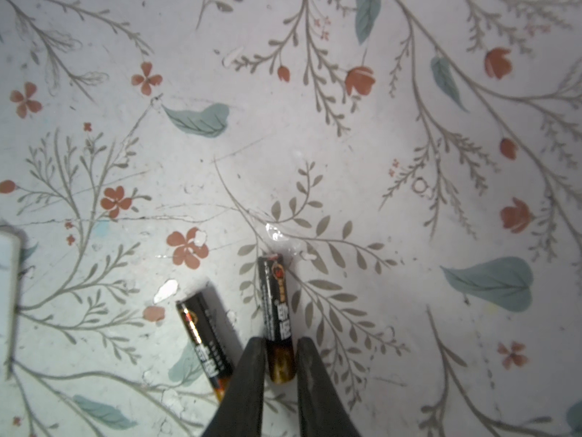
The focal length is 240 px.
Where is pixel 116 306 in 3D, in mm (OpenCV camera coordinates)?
(-74, 35, 100)

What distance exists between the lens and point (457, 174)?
9.8cm

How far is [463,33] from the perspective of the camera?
3.82 inches

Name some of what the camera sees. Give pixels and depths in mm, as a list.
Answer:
- dark cylindrical battery (273, 299): 90 mm

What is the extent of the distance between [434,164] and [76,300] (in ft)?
0.51

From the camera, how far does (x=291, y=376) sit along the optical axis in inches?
3.68

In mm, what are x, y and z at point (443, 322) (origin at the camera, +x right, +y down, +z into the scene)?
(59, 38, 99)

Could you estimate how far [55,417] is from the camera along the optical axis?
10.1 cm

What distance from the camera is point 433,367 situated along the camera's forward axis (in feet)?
0.32

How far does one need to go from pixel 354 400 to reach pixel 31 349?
0.14 m

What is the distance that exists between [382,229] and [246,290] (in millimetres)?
59

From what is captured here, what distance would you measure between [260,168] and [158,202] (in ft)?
0.15

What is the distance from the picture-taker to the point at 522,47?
9.7 cm

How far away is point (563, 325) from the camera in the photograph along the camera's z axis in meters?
0.10

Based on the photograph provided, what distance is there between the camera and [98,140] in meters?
0.10
